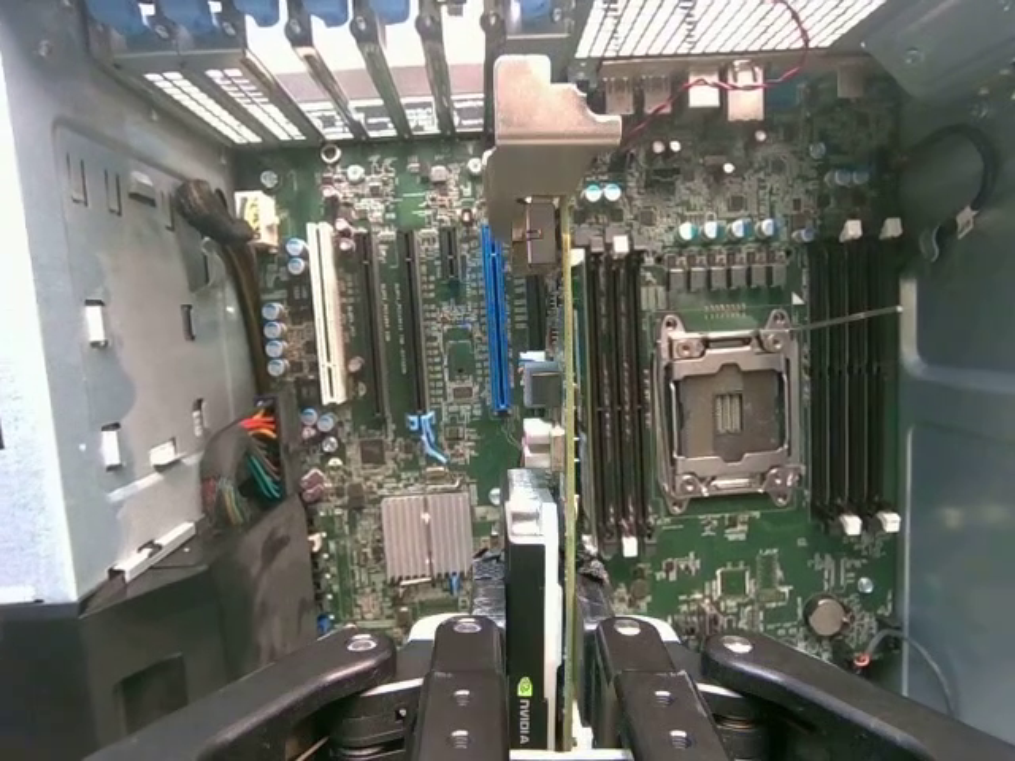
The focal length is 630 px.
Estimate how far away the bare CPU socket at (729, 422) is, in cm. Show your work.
Actual size ≈ 8.3 cm
Endpoints: (724, 332), (733, 493)
Size in pixels = √((733 − 724)² + (493 − 332)²) = 161 px
Distance from the camera = focal length × actual size / size in pixels = 630 × 8.3 / 161 = 32.5 cm
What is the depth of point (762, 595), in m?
0.333
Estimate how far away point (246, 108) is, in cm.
24.4
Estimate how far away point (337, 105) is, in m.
0.251
